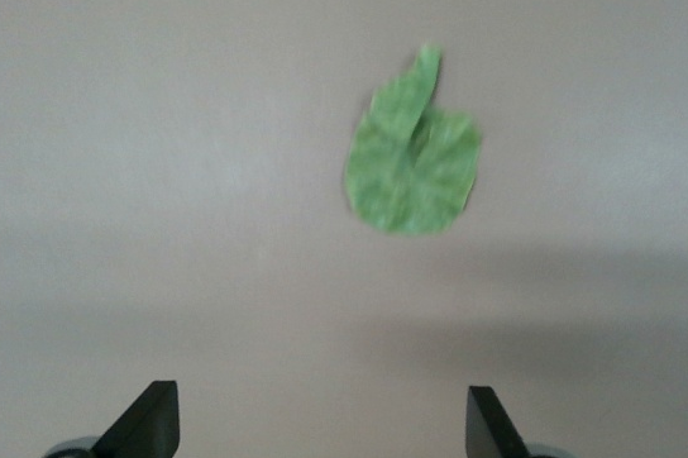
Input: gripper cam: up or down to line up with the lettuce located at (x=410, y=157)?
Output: Up
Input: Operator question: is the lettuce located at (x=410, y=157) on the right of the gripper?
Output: Yes
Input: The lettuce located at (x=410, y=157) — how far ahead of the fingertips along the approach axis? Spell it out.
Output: Two hundred thirty-nine millimetres
